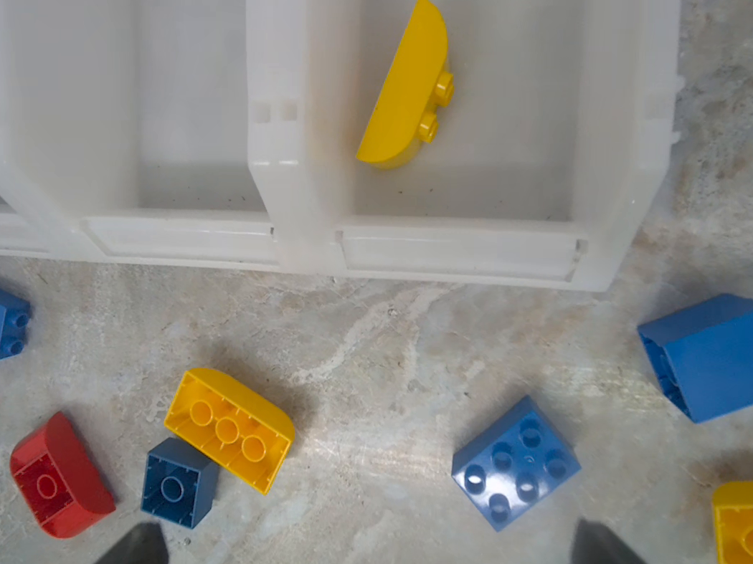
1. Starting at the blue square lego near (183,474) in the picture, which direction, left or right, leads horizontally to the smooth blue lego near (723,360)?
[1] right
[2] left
1
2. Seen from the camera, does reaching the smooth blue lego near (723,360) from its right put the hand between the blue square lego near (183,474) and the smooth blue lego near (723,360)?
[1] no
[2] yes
1
